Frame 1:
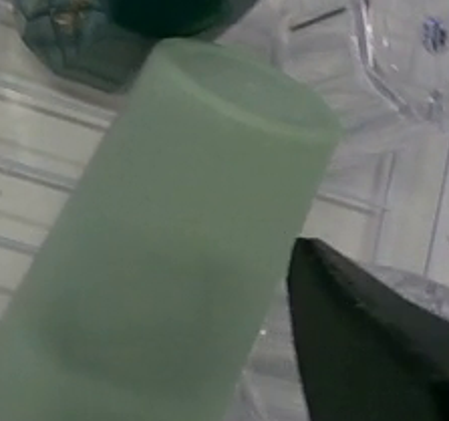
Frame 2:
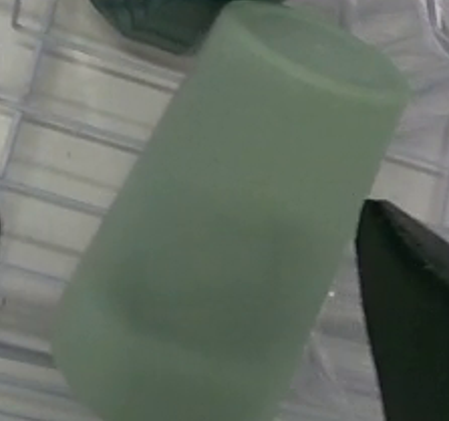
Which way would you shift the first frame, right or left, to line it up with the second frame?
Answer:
right
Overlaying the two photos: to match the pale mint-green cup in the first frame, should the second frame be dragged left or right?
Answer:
left
